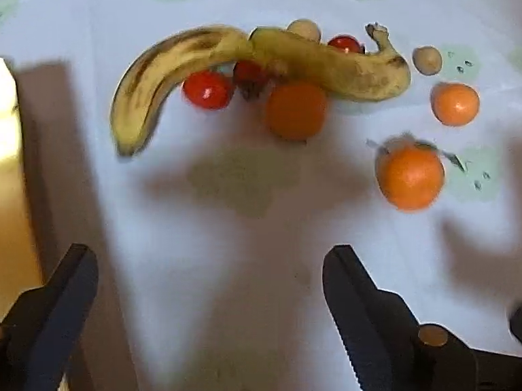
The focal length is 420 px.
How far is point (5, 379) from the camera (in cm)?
6.3
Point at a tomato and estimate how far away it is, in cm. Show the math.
Location: (207, 90)
Edge pixels: (185, 80), (231, 98)
Apparent size = sqrt((231 - 185)^2 + (98 - 80)^2) = 49 px
Real size ≈ 3.4 cm
Depth = focal length * real size / apparent size = 420 * 3.4 / 49 = 29.1 cm
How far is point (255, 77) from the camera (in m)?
0.294
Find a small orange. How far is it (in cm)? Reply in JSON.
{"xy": [457, 102], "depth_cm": 28.9}
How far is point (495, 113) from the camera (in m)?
0.324
